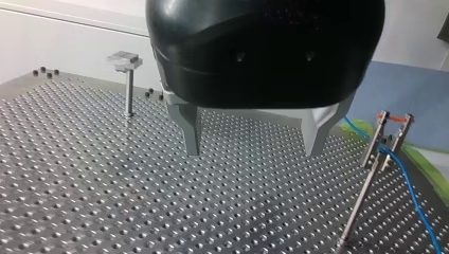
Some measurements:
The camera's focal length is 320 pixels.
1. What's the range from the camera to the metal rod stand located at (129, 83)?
22.2 inches
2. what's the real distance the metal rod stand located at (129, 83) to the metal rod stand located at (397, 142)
16.9 inches
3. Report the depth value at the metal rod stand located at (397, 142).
12.9 inches
